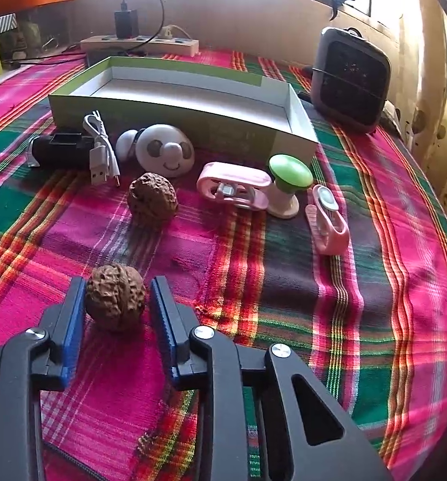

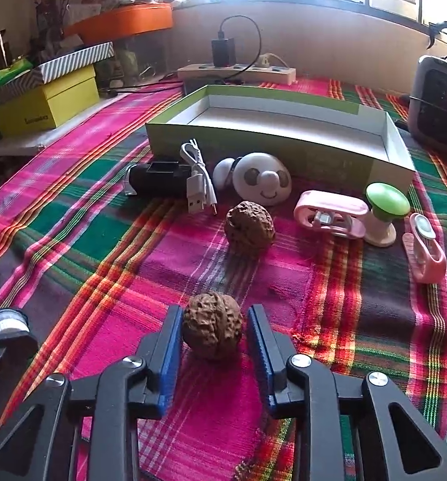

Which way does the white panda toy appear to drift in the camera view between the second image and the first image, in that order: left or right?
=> left
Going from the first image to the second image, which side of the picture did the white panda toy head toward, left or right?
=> right
